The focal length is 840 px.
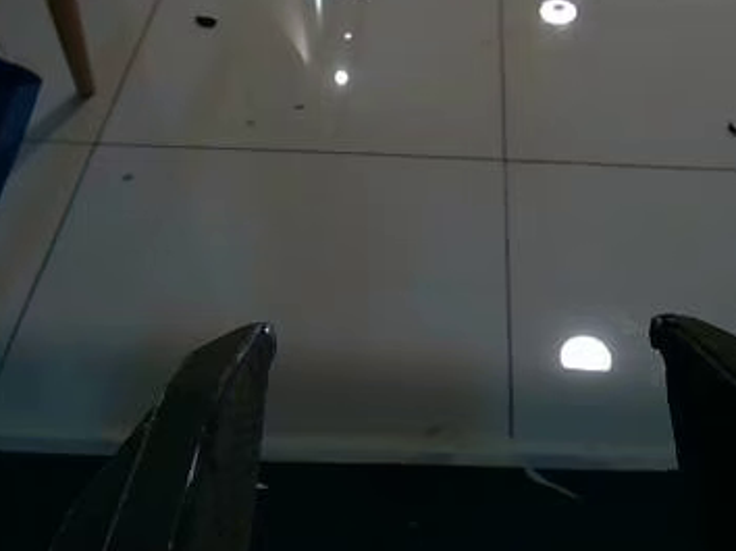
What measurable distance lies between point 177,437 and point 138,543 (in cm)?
1.3

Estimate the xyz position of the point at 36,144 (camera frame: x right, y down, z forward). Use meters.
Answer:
(-0.466, -0.186, 1.216)

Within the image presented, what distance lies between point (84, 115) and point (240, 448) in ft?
4.079

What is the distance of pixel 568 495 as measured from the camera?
2.860 ft

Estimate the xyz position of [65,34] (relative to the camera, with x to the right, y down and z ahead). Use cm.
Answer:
(-40.5, -32.5, 114.7)

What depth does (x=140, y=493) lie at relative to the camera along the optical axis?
0.078 meters

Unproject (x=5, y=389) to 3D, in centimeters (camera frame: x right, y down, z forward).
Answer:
(-40.3, 12.6, 97.8)

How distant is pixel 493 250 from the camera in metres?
1.063

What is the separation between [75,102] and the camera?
126.4cm

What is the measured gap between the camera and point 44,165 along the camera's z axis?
1189 millimetres

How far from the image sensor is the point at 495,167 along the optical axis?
1.145 meters

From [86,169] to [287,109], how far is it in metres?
0.291

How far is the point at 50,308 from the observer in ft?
3.422

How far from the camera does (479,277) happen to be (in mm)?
1040

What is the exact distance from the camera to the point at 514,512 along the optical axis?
2.836 ft
